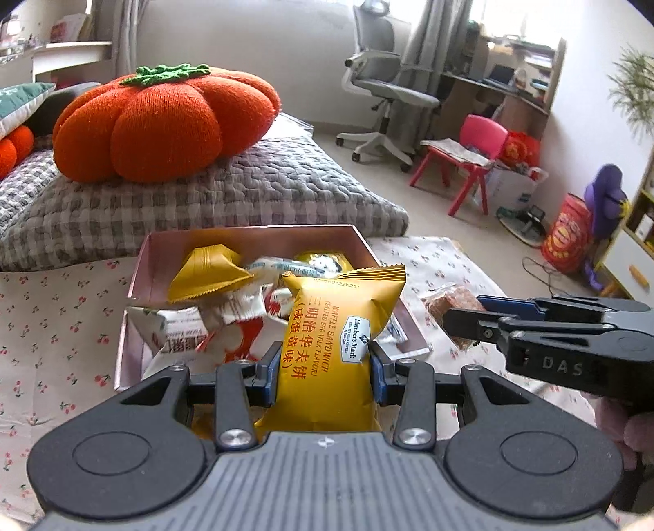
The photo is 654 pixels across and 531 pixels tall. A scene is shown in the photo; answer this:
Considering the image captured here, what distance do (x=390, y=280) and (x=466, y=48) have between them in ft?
8.514

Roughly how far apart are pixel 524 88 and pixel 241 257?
6.612 ft

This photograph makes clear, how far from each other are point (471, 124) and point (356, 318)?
1.713 metres

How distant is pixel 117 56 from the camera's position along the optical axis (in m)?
1.122

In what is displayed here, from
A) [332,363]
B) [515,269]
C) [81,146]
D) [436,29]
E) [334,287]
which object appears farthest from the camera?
[436,29]

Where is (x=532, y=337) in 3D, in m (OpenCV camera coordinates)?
(0.100, 0.029, 0.119)

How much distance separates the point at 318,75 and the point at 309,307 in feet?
7.298

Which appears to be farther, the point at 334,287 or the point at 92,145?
the point at 92,145

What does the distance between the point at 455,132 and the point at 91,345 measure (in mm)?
2400

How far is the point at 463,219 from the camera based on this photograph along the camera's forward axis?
1358 mm

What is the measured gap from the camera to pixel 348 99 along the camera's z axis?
200.8 cm

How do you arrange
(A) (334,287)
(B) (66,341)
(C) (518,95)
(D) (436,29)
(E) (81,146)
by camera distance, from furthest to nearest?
(D) (436,29), (C) (518,95), (E) (81,146), (B) (66,341), (A) (334,287)

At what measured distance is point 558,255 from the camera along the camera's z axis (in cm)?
116.0

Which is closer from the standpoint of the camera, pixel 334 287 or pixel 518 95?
pixel 334 287

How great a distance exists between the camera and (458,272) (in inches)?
16.59

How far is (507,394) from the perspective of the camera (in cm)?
7.5

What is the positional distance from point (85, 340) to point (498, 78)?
2515 millimetres

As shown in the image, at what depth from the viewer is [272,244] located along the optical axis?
0.355 meters

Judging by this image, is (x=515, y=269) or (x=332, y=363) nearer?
(x=332, y=363)

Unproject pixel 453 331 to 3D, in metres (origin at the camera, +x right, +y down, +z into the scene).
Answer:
(0.083, 0.035, 0.181)

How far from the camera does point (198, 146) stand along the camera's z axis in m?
0.305

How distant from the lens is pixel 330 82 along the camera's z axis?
1884 millimetres

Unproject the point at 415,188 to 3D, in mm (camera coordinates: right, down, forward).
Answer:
(487, -483, 1537)
